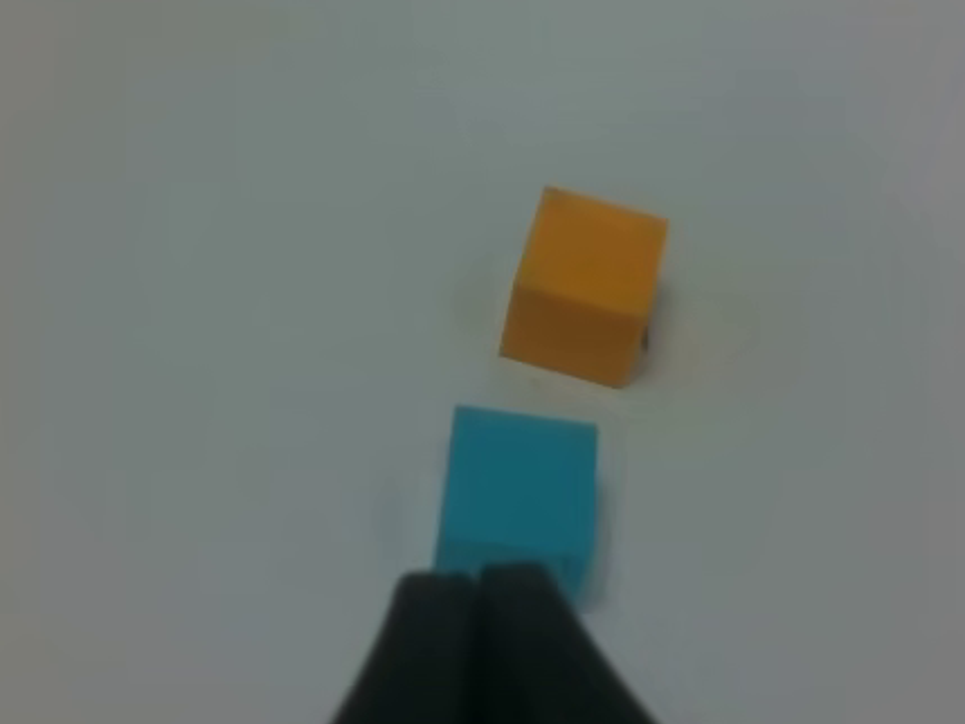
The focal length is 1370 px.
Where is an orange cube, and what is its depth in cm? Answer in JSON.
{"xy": [585, 279], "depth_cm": 40.1}
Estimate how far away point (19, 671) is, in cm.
35.6
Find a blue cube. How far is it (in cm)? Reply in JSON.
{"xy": [520, 491], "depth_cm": 35.8}
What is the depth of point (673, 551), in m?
0.393
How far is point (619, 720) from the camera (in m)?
0.091
